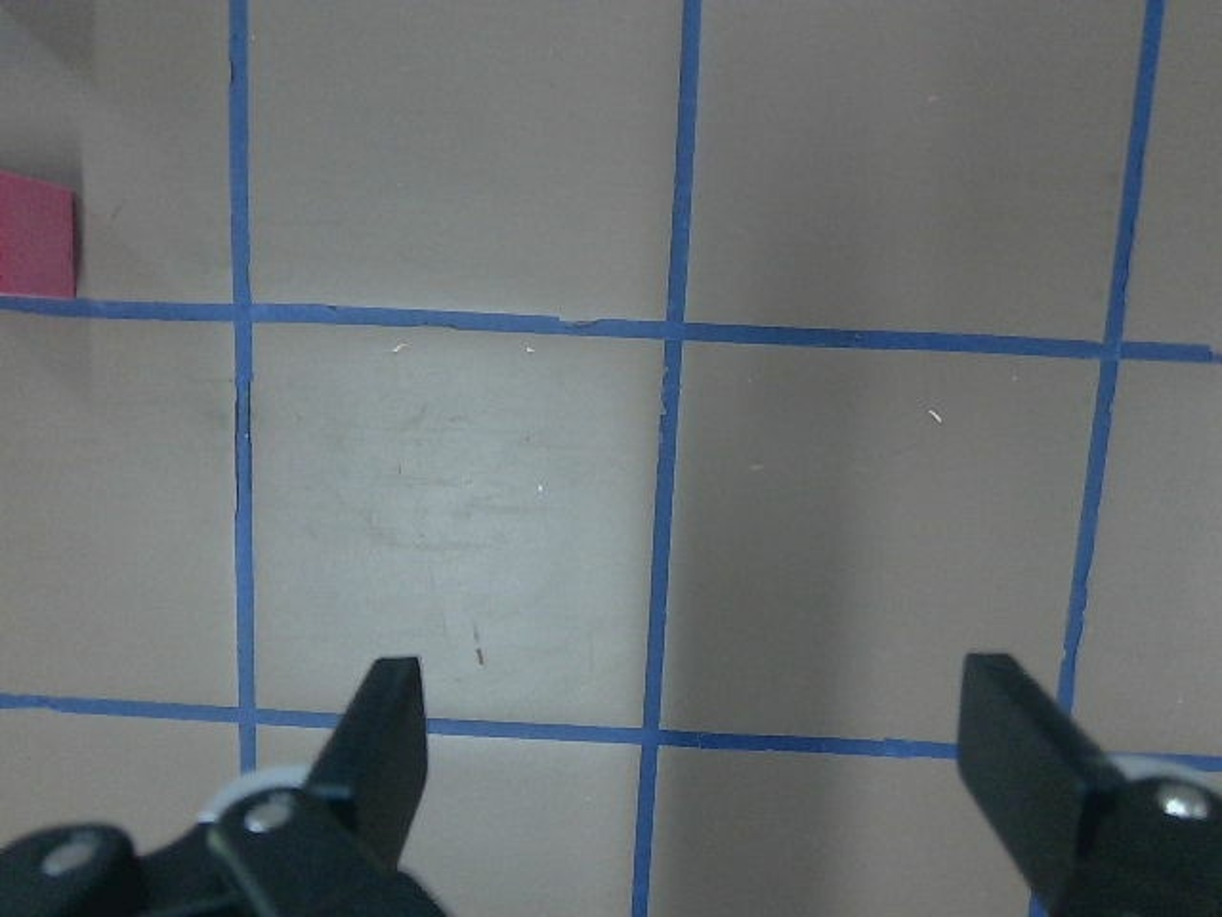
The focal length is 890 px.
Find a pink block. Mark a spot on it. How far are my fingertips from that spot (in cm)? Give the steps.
Where the fingertips would meet: pixel (691, 672), depth ≈ 15.9 cm
Pink block: pixel (33, 232), depth ≈ 45.9 cm
Ahead = object depth − fingertip depth = 45.9 − 15.9 = 30.0 cm
Right of the fingertips ≈ -31.8 cm
Down from the fingertips ≈ -15.4 cm
Distance = √(ahead² + right² + down²) = √(30.0² + (-31.8)² + (-15.4)²) = 46.4 cm
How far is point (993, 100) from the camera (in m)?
0.474
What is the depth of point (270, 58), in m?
0.476
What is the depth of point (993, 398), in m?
0.497
